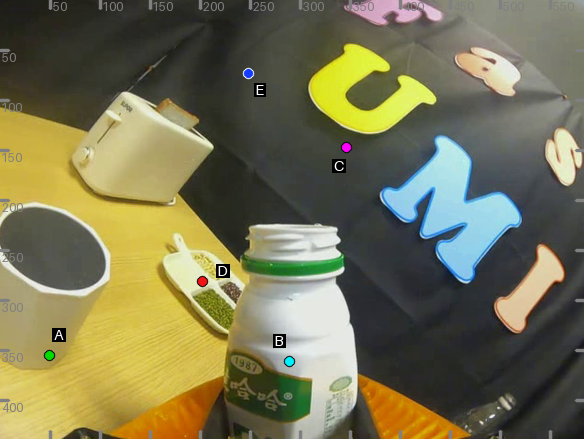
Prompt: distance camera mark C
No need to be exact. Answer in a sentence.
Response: The depth is 32in.

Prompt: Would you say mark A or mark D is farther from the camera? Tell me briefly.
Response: Mark D.

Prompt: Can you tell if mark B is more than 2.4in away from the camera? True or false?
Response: true

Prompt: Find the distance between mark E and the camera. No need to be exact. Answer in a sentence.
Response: It's 35in away.

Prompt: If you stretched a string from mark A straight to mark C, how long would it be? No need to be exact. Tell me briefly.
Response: Roughly 32in.

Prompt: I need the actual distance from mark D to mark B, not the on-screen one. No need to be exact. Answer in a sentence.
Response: I get 15in.

